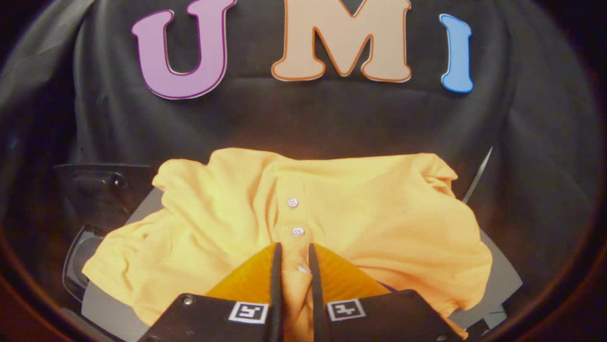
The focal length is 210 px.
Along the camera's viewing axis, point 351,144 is 20.4 inches out.
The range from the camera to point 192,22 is 12.2 inches.
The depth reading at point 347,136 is 19.9 inches.
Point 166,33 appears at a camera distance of 12.4 inches.
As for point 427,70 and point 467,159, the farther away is point 467,159.
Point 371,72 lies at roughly 16.1 inches from the camera.
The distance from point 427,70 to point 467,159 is 15.5 inches.
